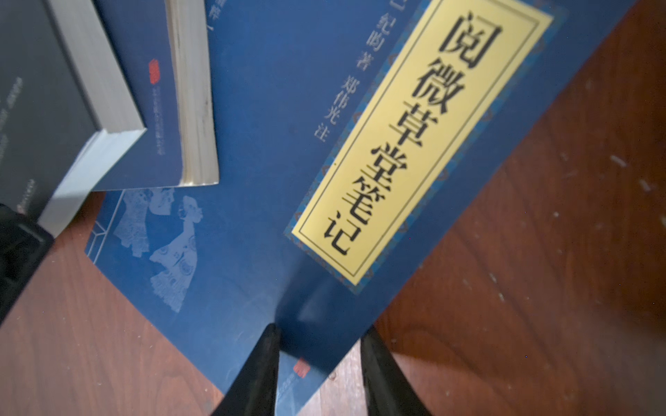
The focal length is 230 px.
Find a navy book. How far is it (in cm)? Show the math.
Location: (378, 101)
Edges: (208, 18), (455, 219)
Span in pixels = sqrt((455 - 208)**2 + (219 - 18)**2) = 318 px
Real span ~ 11.3 cm
Depth = focal length * real span / span in pixels = 230 * 11.3 / 318 = 8.2 cm
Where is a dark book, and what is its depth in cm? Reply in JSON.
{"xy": [70, 120], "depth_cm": 7.7}
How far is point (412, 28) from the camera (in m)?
0.071
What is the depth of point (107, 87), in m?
0.079
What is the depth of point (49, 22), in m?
0.072
